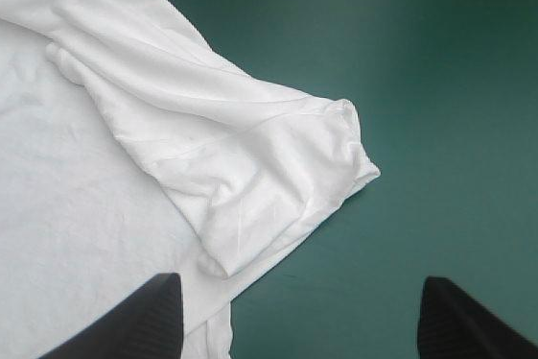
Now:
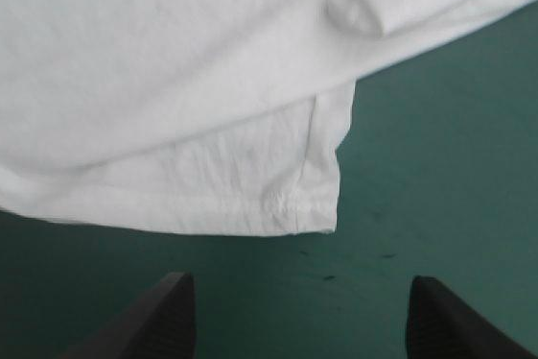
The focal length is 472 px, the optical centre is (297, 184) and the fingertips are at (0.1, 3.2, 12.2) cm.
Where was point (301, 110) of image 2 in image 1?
[199, 333]
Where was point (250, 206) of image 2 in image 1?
out of view
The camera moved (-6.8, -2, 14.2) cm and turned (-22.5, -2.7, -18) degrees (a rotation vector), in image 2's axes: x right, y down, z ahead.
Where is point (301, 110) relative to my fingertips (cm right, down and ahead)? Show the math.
Same point in image 1: (199, 333)
Lens distortion: small
Corrected for the turn = (199, 333) rotated by (22.5, 2.7, 18) degrees = (214, 113)
Disparity in x = 214 - 301 = -87 px
Pixels from centre = 214 - 297 = -83 px
Depth = (focal length * move right - pixels from centre * move ahead) / disparity = (472 * (-6.8) - (-83) * 14.2) / (-87) = (-3209.6 - (-1178.6)) / (-87) = -2031 / (-87) = 23.3 cm
Right of the camera = (x - centre x) * depth / focal length = (301 - 297) * 23.3 / 472 = 0.2 cm
Down from the camera = (y - centre y) * depth / focal length = (110 - 184) * 23.3 / 472 = -3.7 cm
Offset = (right, down, depth) - fingertips = (0.2, -3.7, 23.3) - (0.1, 3.2, 12.2) = (0.1, -6.9, 11.1) cm
Is that point where the fingertips would close? no
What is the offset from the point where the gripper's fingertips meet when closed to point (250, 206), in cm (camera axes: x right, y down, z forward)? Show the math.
Same point in image 1: out of view, so can't triangulate
Depth by eye: about 23.4 cm
Right of the camera = (x - centre x) * depth / focal length = (250 - 297) * 23.4 / 472 = -2.3 cm
Down from the camera = (y - centre y) * depth / focal length = (206 - 184) * 23.4 / 472 = 1.1 cm
Offset = (right, down, depth) - fingertips = (-2.3, 1.1, 23.4) - (0.1, 3.2, 12.2) = (-2.4, -2.1, 11.2) cm
Is that point where the fingertips would close? no
